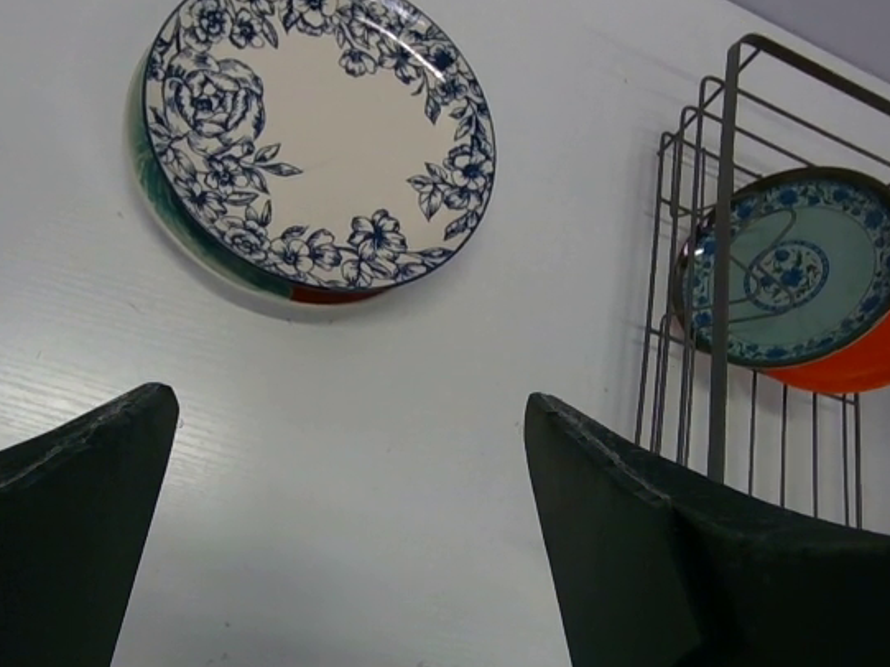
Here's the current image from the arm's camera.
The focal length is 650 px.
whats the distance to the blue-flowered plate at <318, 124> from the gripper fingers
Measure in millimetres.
287
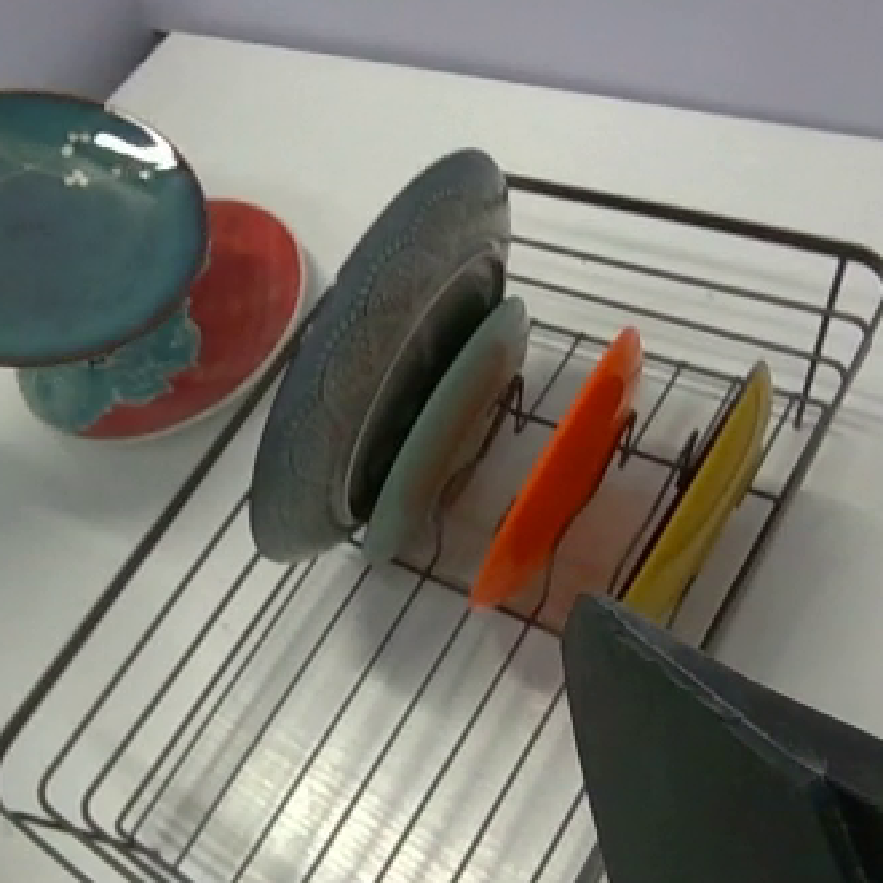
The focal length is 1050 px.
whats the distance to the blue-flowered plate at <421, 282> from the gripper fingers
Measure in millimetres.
302
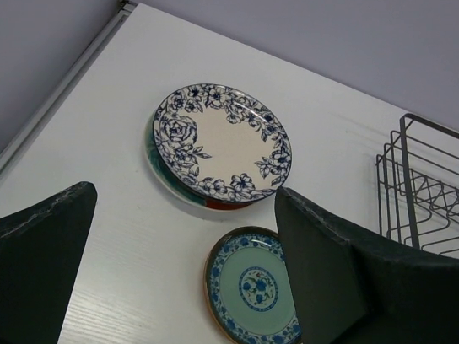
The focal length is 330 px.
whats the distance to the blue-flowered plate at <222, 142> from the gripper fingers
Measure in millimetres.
362
